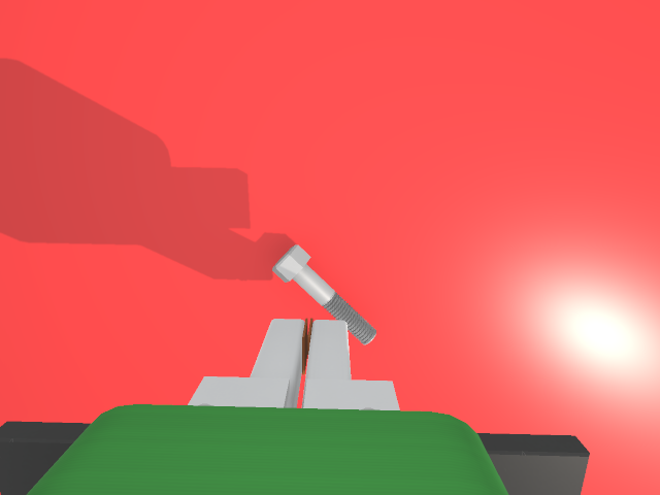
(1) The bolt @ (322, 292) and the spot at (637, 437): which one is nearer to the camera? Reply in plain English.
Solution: Of the bolt @ (322, 292) and the spot at (637, 437), the one in front from the camera's view is the bolt @ (322, 292).
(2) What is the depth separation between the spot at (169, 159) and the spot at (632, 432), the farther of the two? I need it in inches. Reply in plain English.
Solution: From the viewpoint, the spot at (632, 432) is farther than the spot at (169, 159) by approximately 1.1 inches.
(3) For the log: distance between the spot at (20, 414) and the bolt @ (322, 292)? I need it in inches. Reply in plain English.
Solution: The distance from the spot at (20, 414) to the bolt @ (322, 292) is 7.3 inches.
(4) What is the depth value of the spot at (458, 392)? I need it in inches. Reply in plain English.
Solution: The scene depth at the spot at (458, 392) is 7.8 inches.
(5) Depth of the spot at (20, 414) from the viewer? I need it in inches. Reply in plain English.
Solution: Along the camera's viewing axis, the spot at (20, 414) is 8.1 inches out.
